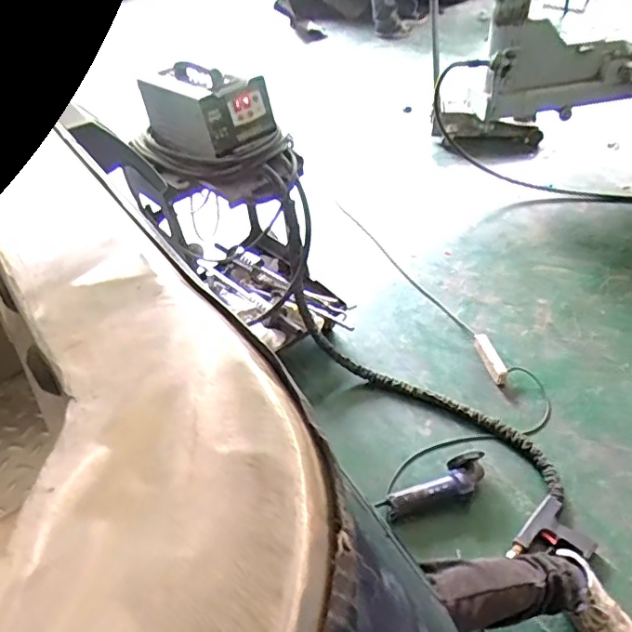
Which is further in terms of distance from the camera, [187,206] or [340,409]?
[187,206]

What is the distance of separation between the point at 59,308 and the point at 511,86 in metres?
2.29

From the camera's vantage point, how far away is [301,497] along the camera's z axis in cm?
11.9

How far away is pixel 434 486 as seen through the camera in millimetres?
1472

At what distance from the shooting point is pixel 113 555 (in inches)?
4.49

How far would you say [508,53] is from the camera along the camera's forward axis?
202.1 centimetres

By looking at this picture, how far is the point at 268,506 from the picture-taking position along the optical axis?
0.12m

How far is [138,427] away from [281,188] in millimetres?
1322

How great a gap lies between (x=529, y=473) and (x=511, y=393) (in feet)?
0.97

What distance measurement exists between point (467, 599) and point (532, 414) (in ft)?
2.45

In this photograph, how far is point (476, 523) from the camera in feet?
4.83

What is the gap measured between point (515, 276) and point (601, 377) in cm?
51.9

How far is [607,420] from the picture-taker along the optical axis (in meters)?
1.66

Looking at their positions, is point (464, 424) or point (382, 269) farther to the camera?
point (382, 269)

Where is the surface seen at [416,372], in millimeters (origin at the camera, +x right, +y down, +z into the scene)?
(332, 185, 1864)

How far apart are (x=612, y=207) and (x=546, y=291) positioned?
2.158ft

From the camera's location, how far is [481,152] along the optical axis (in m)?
2.67

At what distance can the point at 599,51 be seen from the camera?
221.9 centimetres

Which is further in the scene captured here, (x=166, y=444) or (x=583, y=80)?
(x=583, y=80)

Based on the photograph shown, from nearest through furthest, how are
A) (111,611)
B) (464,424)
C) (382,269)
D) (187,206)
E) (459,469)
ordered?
(111,611) → (459,469) → (464,424) → (187,206) → (382,269)

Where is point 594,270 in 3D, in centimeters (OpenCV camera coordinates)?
(105.8, -17.1, 215.4)

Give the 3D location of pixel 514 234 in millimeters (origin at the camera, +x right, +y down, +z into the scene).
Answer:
(808, -331, 2309)

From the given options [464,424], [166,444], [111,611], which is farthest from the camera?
[464,424]
